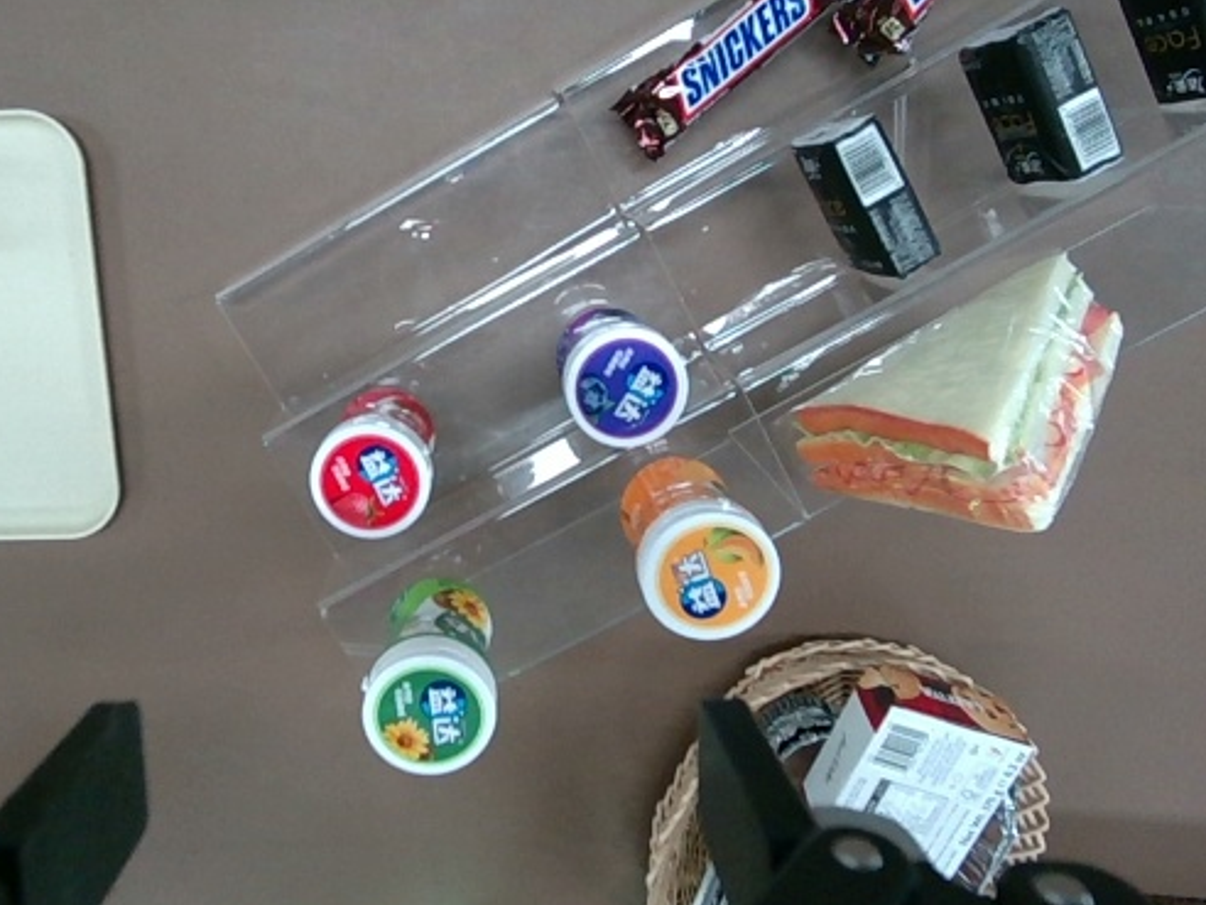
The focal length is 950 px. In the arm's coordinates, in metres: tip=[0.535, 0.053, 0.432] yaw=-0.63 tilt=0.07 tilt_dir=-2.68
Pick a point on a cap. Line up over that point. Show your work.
Cap: pixel (430, 707)
Going straight down, the gripper lands at: (497, 338)
Gap right in the image ≈ -0.024 m
Gap up in the image ≈ -0.119 m
Image right, in the arm's axes = (cos(yaw), sin(yaw)) = (cos(-0.63), sin(-0.63)) = (0.808, -0.589)
Image up, in the arm's axes = (-sin(yaw), cos(yaw)) = (0.589, 0.808)
Move = gap right · image right + gap up · image up = -0.024 · (0.808, -0.589) + (-0.119) · (0.589, 0.808) = (-0.089, -0.082) m
Target = tip + move = (0.535, 0.053) + (-0.089, -0.082) = (0.446, -0.029) m
Distance to move = √((-0.089)² + (-0.082)²) = 0.121 m
Already lined up (within 0.02 m)? 0.121 ≥ 0.02, so no
